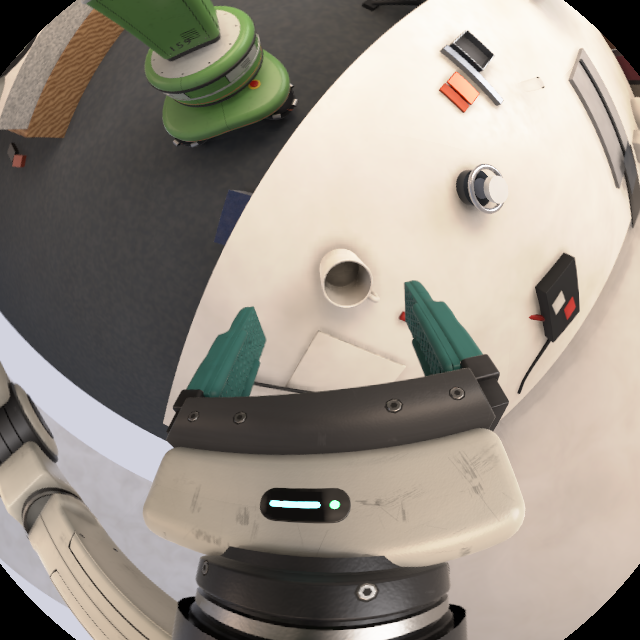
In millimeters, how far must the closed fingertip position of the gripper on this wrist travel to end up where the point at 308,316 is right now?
370

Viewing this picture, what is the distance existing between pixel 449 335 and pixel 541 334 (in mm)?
904

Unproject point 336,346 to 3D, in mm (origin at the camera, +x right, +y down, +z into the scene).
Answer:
(38, 61, 554)

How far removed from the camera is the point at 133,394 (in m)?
1.611

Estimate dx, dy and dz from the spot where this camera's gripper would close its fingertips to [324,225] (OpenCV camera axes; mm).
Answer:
(2, -173, 279)

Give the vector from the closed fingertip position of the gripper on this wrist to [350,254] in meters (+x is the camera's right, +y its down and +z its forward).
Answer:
(0.046, -0.109, 0.253)

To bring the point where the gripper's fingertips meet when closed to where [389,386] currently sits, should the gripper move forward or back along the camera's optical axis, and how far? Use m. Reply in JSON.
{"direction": "back", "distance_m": 0.090}

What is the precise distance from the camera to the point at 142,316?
1.280 m

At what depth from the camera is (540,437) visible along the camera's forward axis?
0.666m

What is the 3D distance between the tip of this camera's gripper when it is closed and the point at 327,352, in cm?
41.5

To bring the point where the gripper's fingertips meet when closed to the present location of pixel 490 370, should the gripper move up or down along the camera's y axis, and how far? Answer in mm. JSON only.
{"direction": "down", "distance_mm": 22}

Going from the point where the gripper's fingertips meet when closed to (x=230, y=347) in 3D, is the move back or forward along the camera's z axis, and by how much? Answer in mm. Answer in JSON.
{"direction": "back", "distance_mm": 37}

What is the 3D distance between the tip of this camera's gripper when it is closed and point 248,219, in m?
0.351

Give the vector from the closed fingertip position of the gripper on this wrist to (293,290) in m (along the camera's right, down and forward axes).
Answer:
(-0.061, -0.056, 0.338)

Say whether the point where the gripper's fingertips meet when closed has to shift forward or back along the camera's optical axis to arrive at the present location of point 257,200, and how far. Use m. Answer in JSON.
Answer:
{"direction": "forward", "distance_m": 0.247}

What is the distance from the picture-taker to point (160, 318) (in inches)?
51.05

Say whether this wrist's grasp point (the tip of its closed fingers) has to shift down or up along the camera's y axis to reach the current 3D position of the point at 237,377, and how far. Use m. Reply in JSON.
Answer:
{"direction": "down", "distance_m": 0.034}

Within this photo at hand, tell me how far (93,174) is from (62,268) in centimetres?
77.2

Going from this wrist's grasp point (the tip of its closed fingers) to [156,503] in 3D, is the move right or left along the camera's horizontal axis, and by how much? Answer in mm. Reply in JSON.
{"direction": "left", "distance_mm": 49}

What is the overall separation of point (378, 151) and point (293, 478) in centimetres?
48.6
